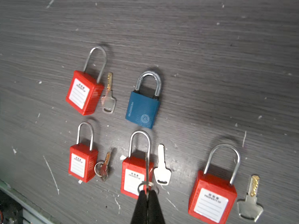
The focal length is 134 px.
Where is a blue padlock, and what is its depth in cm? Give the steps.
Position in the image: (142, 109)
Edge pixels: (131, 94), (160, 103)
Size in pixels = √((160 - 131)² + (103 - 94)²) = 30 px
Actual size ≈ 3.7 cm
Depth = focal length · actual size / size in pixels = 134 · 3.7 / 30 = 16.5 cm
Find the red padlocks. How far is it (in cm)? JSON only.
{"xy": [213, 179], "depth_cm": 14.7}
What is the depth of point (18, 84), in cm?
25.5
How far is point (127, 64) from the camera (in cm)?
17.4
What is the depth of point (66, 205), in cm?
26.4
